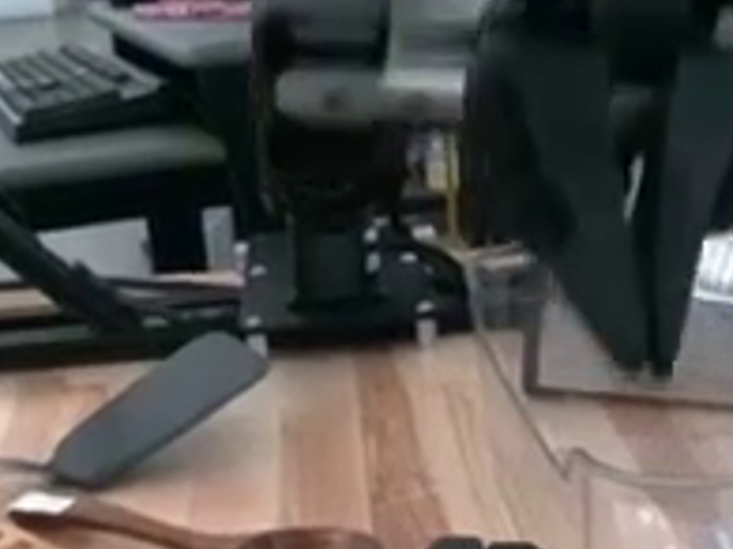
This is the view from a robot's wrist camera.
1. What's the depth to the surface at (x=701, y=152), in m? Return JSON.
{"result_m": 0.291}
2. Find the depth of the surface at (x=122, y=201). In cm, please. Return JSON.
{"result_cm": 107.9}
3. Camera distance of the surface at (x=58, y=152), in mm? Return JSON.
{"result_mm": 1093}
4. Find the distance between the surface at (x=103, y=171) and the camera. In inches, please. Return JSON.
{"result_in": 41.9}
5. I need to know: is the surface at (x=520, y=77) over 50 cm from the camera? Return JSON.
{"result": false}
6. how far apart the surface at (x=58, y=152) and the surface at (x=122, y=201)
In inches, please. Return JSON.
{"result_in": 2.9}
